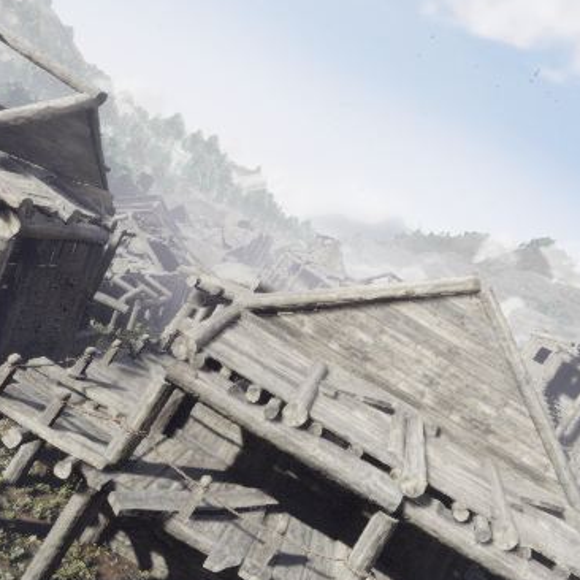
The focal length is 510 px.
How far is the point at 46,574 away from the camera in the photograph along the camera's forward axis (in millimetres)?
8681

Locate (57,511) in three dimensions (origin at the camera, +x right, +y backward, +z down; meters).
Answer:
(-5.18, -11.17, 5.01)

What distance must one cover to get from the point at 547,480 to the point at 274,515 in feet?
18.9

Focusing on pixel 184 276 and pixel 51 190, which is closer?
pixel 51 190

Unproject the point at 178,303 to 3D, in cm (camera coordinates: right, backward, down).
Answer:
(-1012, -4725, 156)

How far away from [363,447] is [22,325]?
13.7m

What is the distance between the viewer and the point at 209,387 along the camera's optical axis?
339 inches

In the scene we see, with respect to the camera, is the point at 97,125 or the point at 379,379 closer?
the point at 379,379

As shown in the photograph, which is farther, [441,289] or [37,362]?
[37,362]

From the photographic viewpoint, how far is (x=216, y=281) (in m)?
16.4

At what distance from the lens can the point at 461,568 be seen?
10055 millimetres

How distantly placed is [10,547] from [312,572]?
589 cm

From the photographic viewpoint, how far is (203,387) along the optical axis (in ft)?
28.2

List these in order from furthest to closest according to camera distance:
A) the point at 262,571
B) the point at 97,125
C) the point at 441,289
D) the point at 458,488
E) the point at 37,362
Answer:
1. the point at 97,125
2. the point at 37,362
3. the point at 441,289
4. the point at 458,488
5. the point at 262,571

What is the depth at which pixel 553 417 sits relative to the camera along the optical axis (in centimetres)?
2837

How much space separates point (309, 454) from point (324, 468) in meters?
0.34

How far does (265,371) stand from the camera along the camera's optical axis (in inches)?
361

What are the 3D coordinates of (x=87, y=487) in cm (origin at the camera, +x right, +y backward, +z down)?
(-345, -858, 344)

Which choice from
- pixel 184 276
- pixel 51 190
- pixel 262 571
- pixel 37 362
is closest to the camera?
pixel 262 571

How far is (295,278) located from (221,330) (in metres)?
46.2

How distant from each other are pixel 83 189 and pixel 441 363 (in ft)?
44.1

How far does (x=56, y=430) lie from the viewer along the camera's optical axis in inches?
347

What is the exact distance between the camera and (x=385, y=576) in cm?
985
